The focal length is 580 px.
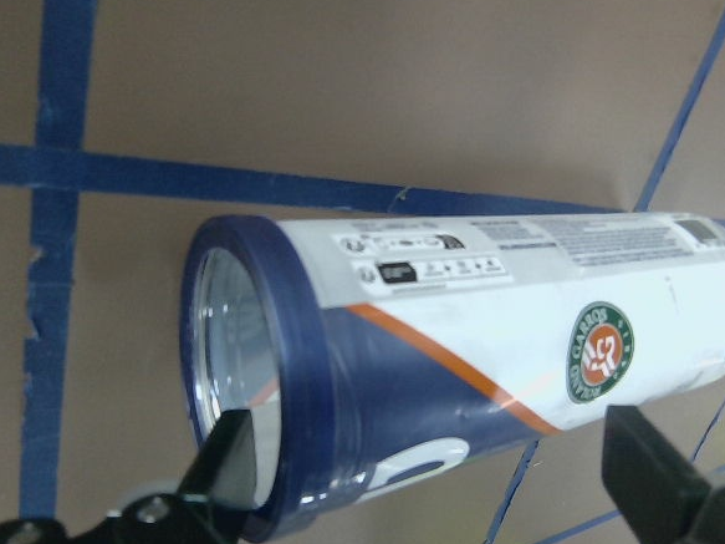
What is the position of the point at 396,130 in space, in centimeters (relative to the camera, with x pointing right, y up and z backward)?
(1.1, 4.4, -18.2)

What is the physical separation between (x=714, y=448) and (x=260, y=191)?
507 mm

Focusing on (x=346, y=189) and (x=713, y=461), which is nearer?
(x=346, y=189)

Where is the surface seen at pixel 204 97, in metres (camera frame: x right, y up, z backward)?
(-0.040, 0.044, -0.149)

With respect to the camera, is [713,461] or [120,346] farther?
[713,461]

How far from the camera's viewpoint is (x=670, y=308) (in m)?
0.181

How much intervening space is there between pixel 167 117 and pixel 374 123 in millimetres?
61

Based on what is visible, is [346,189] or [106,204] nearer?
[106,204]

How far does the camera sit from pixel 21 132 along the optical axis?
0.133 meters

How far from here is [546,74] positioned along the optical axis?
0.665 ft

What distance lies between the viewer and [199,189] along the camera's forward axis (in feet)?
0.525

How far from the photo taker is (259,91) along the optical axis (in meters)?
0.156

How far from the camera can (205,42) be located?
14.4cm

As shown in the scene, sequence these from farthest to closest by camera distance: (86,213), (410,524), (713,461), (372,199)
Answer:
1. (713,461)
2. (410,524)
3. (372,199)
4. (86,213)

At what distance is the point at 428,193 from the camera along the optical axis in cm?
20.0

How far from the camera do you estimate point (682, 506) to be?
10.4 cm

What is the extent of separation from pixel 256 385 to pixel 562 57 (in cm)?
15.2

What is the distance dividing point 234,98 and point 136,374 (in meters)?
0.086

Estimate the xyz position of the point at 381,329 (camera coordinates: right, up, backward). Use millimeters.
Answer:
(4, -13, -132)

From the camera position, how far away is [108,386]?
17.4cm

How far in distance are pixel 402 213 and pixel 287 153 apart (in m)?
0.049

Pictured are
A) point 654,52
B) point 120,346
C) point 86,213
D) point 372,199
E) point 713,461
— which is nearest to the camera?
point 86,213
